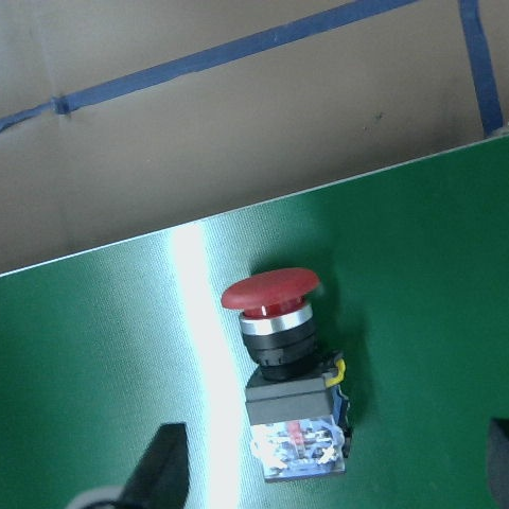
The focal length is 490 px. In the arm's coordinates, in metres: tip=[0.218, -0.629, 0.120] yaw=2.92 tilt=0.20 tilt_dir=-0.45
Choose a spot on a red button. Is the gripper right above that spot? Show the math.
Red button: pixel (276, 292)
Spot straight below the gripper: (346, 399)
Offset right in the picture ≈ -0.025 m
Offset up in the picture ≈ 0.044 m
Picture right, in the arm's axes = (cos(yaw), sin(yaw)) = (cos(2.92), sin(2.92)) = (-0.976, 0.220)
Picture up, in the arm's axes = (-sin(yaw), cos(yaw)) = (-0.220, -0.976)
Move = offset right × picture right + offset up × picture up = -0.025 × (-0.976, 0.220) + 0.044 × (-0.220, -0.976) = (0.015, -0.048) m
Goal = tip + move = (0.218, -0.629) + (0.015, -0.048) = (0.233, -0.677) m
Length of the move = √(0.015² + (-0.048)²) = 0.050 m
Lined up (within 0.02 m)? 0.050 ≥ 0.02, so no
